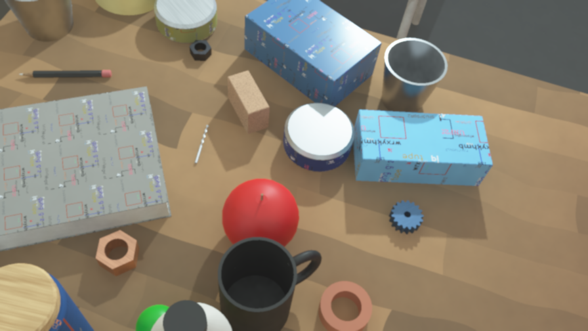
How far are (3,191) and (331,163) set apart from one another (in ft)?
1.190

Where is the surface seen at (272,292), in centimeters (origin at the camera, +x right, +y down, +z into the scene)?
(-2.3, 13.4, 60.6)

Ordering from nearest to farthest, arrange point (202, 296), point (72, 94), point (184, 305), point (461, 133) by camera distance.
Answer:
point (184, 305), point (202, 296), point (461, 133), point (72, 94)

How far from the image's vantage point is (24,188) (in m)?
0.615

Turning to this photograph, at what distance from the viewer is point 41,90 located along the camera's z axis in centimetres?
73.0

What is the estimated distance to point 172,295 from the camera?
1.970ft

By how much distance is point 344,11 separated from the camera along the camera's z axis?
2218 millimetres

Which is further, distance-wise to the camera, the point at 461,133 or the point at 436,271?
the point at 461,133

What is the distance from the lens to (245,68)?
777 millimetres

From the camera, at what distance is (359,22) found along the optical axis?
7.195 feet

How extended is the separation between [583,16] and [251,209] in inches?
87.06

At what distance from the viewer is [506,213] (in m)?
0.687

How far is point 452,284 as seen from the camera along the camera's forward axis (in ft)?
2.074

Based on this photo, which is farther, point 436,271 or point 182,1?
point 182,1

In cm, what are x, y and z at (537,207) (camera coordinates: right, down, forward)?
(29.6, 5.1, 69.5)

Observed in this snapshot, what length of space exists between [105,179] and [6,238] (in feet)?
0.374

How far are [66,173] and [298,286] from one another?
283mm

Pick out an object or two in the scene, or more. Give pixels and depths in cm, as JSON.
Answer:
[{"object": "mug", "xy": [260, 283], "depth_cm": 61.1}, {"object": "box", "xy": [311, 48], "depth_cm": 72.2}]
